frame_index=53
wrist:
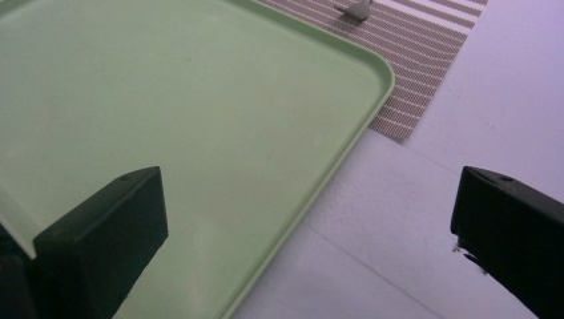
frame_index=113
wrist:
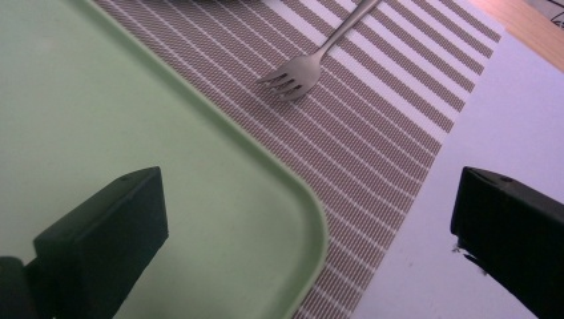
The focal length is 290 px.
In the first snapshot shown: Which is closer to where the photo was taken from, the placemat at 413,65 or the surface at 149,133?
surface at 149,133
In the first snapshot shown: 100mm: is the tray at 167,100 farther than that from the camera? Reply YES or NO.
YES
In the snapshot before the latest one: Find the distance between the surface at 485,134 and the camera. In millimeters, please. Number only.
216
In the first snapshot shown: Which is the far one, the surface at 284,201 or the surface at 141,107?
surface at 141,107
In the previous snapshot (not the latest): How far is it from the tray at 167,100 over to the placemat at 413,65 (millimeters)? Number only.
213
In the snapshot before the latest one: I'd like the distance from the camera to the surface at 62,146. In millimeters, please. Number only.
215
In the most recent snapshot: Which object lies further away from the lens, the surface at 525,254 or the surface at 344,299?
surface at 344,299
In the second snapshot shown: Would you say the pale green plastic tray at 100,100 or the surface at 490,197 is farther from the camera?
pale green plastic tray at 100,100
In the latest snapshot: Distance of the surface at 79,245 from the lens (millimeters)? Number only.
55
